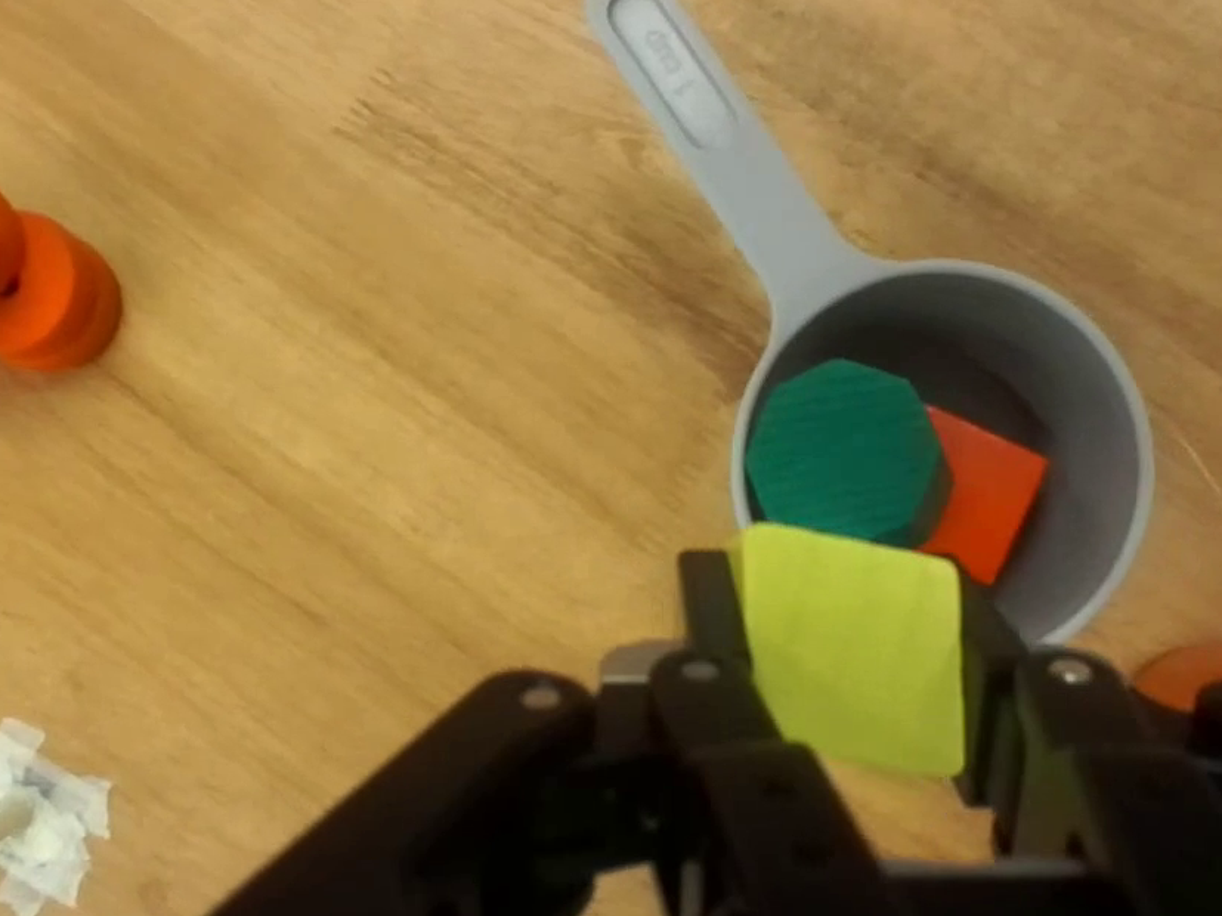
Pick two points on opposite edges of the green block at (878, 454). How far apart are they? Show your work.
True size ≈ 4.0 cm
Endpoints: (753, 429), (947, 469)
Apparent size = √((947 − 753)² + (469 − 429)²) = 198 px
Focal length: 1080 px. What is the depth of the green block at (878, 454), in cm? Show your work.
Distance = focal length × true size / apparent size = 1080 × 4.0 / 198 = 21.8 cm
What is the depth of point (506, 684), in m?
0.121
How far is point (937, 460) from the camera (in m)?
0.222
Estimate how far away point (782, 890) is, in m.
0.084
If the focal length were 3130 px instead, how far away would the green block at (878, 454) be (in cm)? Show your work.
Distance = focal length × true size / apparent size = 3130 × 4.0 / 198 = 63.2 cm
